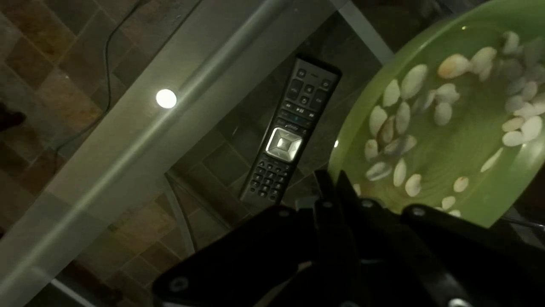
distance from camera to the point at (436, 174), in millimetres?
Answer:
215 millimetres, roughly.
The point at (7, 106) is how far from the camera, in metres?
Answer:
Looks like 1.301 metres.
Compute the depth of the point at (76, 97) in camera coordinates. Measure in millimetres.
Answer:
Roughly 1242 millimetres.
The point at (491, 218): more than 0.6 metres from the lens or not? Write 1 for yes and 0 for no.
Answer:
0
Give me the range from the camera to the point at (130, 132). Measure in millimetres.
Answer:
Approximately 407 millimetres.
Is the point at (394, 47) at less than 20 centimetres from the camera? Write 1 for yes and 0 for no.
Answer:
0
